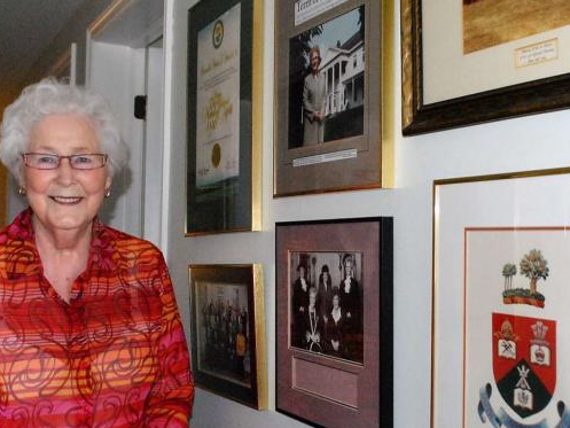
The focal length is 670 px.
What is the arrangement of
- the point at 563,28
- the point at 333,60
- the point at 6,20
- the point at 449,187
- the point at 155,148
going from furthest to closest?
the point at 6,20 → the point at 155,148 → the point at 333,60 → the point at 449,187 → the point at 563,28

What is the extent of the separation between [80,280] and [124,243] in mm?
157

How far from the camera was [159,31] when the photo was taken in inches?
107

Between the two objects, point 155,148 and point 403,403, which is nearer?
point 403,403

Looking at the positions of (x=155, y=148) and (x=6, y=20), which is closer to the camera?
(x=155, y=148)

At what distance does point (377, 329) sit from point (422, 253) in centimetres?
16

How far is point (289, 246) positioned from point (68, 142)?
555mm

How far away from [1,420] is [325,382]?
652 mm

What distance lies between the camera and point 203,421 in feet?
6.18

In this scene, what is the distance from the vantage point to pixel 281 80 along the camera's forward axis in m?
1.42

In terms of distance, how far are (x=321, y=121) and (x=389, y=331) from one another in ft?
1.38

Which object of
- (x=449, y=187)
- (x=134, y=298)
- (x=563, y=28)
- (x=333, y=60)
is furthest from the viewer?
(x=134, y=298)

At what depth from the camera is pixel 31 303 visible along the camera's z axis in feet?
4.69

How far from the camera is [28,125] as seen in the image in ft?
5.09

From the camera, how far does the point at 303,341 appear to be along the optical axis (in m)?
1.33

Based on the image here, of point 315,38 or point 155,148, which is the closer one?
point 315,38

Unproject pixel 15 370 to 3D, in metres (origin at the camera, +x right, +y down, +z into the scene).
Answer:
(-0.54, 0.31, 1.38)

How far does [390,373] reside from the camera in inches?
42.9

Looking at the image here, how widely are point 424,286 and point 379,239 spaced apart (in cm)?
12

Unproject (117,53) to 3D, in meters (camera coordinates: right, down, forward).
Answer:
(-0.72, -0.69, 2.96)

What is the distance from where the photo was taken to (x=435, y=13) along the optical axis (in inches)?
39.0

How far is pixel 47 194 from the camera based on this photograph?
149 centimetres

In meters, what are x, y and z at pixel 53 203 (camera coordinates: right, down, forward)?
(-0.50, -0.02, 1.49)
